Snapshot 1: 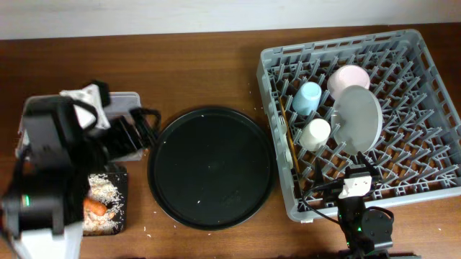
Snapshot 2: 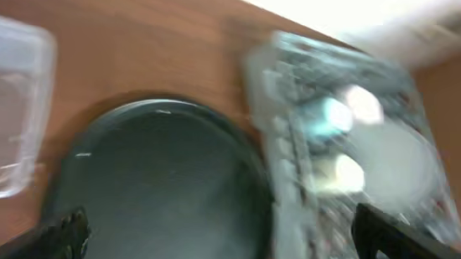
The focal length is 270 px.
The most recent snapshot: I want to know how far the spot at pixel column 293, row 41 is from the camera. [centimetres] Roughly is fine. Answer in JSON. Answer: {"estimate_cm": 53}
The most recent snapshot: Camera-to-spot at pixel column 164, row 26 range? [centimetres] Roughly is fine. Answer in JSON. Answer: {"estimate_cm": 50}
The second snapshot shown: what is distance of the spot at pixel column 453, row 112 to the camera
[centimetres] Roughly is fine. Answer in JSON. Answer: {"estimate_cm": 87}
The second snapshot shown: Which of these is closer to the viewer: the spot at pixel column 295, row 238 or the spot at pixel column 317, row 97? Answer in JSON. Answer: {"estimate": "spot at pixel column 295, row 238"}
